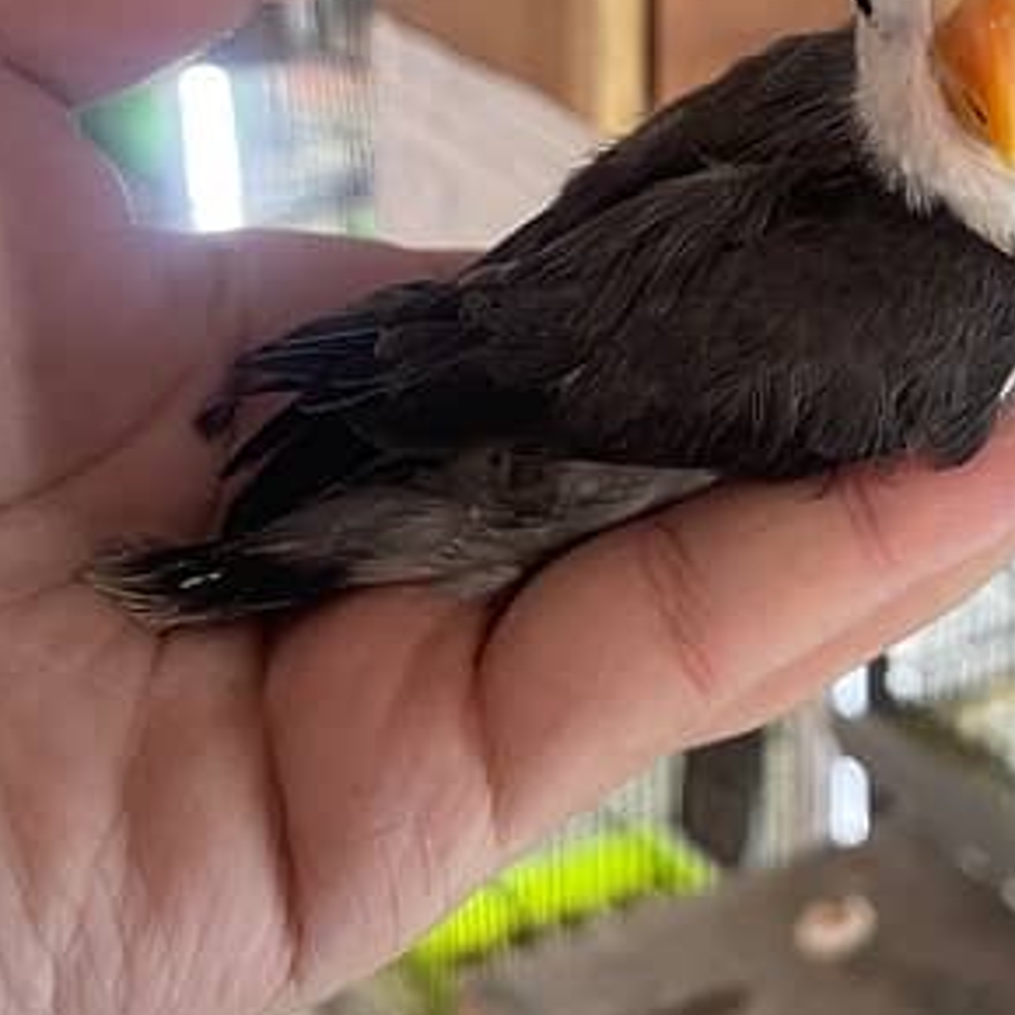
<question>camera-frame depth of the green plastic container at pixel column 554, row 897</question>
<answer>approximately 1019mm</answer>
